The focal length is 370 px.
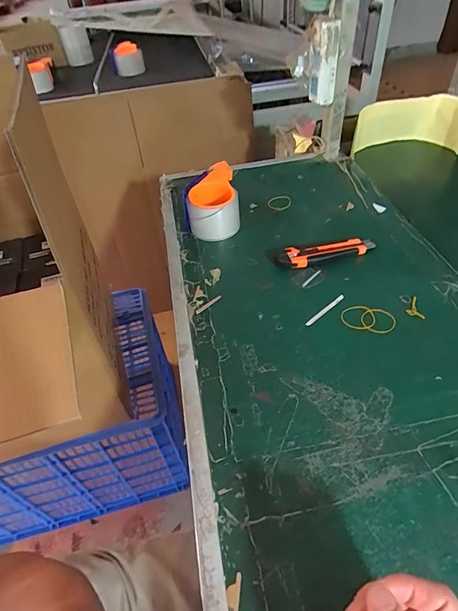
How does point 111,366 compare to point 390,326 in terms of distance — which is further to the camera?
point 111,366

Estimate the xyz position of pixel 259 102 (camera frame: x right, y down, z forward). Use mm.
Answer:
(125, -844, 1546)

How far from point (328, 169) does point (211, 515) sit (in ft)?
2.358

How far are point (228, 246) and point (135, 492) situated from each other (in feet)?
2.586

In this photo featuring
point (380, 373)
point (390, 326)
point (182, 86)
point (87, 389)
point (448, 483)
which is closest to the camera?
point (448, 483)

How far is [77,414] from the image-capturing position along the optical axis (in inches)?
27.99

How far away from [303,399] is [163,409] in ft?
1.604

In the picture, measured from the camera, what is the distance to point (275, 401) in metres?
0.425

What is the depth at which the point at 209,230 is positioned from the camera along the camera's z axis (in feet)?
2.150

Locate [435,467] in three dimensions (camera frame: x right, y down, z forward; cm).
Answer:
(20.2, 15.8, 36.3)

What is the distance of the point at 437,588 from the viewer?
237 millimetres

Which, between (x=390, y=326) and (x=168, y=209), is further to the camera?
(x=168, y=209)

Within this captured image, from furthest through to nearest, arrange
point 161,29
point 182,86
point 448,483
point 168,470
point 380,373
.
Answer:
1. point 161,29
2. point 182,86
3. point 168,470
4. point 380,373
5. point 448,483

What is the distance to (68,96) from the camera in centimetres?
123.3

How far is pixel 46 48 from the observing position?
1.889 meters

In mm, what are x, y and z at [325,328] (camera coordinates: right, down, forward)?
(130, 30, 499)

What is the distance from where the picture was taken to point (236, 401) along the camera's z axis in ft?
1.411

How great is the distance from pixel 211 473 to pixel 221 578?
8.7cm

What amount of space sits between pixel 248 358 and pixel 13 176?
62.4 centimetres

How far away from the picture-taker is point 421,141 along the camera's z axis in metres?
0.870

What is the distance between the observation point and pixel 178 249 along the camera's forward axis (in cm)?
63.9

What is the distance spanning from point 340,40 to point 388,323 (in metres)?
0.560

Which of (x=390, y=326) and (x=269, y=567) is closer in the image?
(x=269, y=567)
